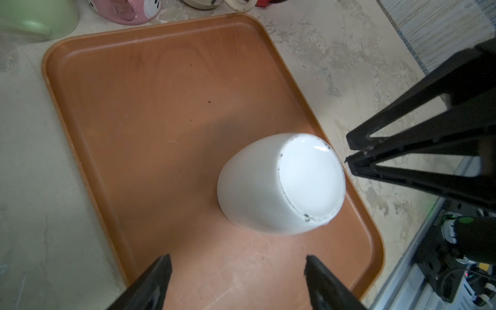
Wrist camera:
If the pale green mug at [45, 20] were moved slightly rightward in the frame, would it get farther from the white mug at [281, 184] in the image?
no

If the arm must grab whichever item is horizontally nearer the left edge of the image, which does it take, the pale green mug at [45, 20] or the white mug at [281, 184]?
the pale green mug

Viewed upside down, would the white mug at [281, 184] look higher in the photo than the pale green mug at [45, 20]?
yes

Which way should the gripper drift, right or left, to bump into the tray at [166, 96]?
left

